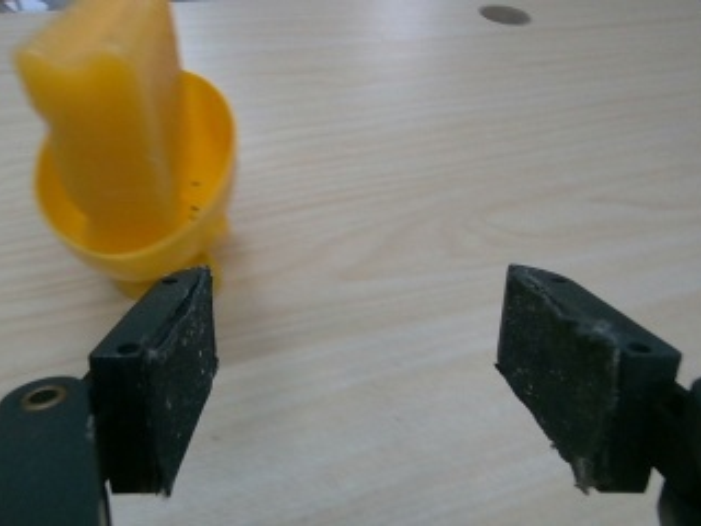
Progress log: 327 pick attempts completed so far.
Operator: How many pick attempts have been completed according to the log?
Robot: 327 pick attempts
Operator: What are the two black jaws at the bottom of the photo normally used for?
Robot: They are used to grasp and hold objects.
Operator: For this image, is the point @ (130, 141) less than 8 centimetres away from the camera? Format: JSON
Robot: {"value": false}
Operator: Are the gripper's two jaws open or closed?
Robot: Open
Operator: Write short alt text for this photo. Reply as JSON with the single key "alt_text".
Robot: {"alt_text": "Two black gripper jaws over a pale wood-grain table, with a yellow holder containing a yellow-orange block at the upper left."}
